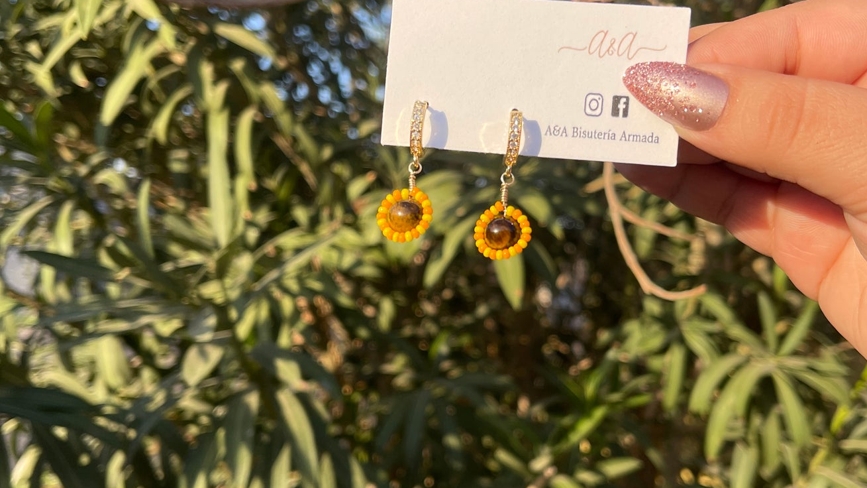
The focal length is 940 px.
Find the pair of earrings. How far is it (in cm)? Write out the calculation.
Position in the image: (489, 227)
Endpoints: (387, 195), (527, 218)
Size in the image = sqrt((527 - 387)^2 + (218 - 195)^2) = 142 px
Real size ≈ 3.5 cm
Distance from the camera = focal length * real size / size in the image = 940 * 3.5 / 142 = 23.2 cm
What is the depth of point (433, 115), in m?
0.222
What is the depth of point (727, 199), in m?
0.298
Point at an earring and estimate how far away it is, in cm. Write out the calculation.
Position in the image: (503, 214)
Endpoints: (498, 260), (517, 109)
Size in the image = sqrt((517 - 498)^2 + (260 - 109)^2) = 152 px
Real size ≈ 3.7 cm
Distance from the camera = focal length * real size / size in the image = 940 * 3.7 / 152 = 22.9 cm
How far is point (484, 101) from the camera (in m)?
0.221
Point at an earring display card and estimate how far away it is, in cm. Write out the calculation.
Position in the image: (530, 76)
Endpoints: (387, 65), (683, 61)
Size in the image = sqrt((683 - 387)^2 + (65 - 61)^2) = 296 px
Real size ≈ 6.9 cm
Distance from the camera = focal length * real size / size in the image = 940 * 6.9 / 296 = 21.9 cm
